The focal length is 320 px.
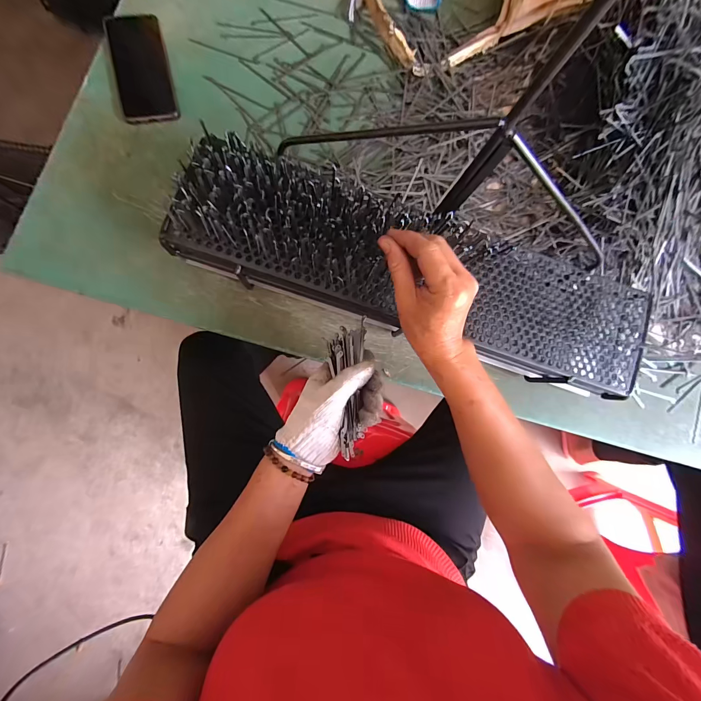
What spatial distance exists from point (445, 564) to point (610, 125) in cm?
65.8

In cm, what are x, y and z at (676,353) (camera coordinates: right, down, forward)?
(54.3, 0.5, 52.8)

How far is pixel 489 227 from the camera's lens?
0.508 meters

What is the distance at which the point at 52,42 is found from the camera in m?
1.065

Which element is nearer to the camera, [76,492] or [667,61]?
[667,61]

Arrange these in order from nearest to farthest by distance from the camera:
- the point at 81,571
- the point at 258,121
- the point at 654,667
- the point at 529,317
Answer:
the point at 654,667 → the point at 529,317 → the point at 258,121 → the point at 81,571

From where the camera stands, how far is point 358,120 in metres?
0.505

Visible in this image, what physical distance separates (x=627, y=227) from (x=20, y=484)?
1566mm

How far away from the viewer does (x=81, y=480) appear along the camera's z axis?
0.947 meters

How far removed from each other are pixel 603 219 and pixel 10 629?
67.12 inches

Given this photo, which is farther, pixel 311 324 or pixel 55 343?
pixel 55 343

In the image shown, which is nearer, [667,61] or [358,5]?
[667,61]

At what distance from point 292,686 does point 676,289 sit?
2.407 feet

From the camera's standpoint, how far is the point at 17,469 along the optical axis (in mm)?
934

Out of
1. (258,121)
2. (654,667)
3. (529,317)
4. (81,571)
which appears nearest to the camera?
(654,667)

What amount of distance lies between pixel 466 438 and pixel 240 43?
2.194 feet

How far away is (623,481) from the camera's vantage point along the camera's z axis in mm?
1109

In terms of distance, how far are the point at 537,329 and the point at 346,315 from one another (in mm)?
250

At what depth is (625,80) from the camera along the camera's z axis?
0.444m

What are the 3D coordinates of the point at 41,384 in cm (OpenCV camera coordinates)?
(-94.5, 10.5, 96.9)

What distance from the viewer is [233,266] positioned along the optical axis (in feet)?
1.228

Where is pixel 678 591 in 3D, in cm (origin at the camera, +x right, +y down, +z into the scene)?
(65.2, 47.9, 63.0)

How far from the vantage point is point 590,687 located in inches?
7.91
